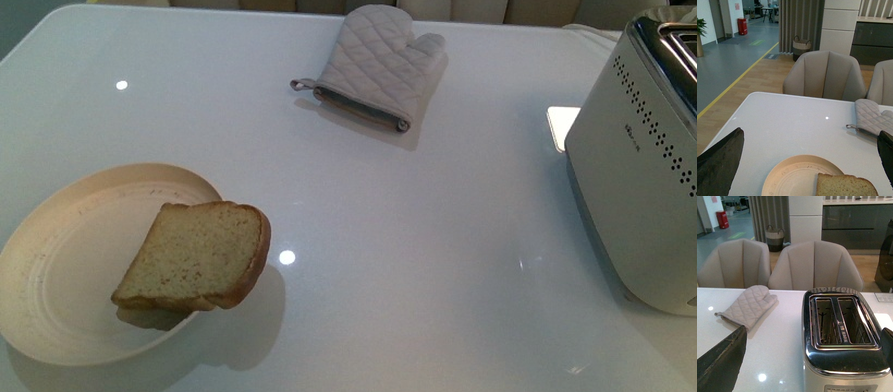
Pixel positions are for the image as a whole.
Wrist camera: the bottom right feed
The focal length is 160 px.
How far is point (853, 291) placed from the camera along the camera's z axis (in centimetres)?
41.2

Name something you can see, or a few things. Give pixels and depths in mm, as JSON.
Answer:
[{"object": "small card", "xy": [891, 297], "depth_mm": 713}]

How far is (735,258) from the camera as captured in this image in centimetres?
100.3

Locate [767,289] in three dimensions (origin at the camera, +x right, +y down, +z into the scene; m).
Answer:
(-0.128, -0.022, 0.762)

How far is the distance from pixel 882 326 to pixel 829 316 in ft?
0.954

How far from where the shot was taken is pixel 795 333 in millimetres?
558

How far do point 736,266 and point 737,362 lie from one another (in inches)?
39.63

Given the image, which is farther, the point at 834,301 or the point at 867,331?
the point at 834,301

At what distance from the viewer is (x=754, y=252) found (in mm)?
957

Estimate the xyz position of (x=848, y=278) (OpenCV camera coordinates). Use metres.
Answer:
(0.284, -0.083, 0.851)

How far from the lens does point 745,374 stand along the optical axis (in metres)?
0.437

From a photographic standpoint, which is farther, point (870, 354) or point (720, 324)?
point (720, 324)

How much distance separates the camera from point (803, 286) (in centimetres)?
94.1

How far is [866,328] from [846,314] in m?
0.107

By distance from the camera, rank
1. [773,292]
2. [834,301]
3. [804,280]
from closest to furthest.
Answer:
1. [834,301]
2. [773,292]
3. [804,280]

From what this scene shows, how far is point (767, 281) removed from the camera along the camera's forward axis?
0.905m

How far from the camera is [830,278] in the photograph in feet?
3.002

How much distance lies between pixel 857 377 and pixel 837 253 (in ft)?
2.448
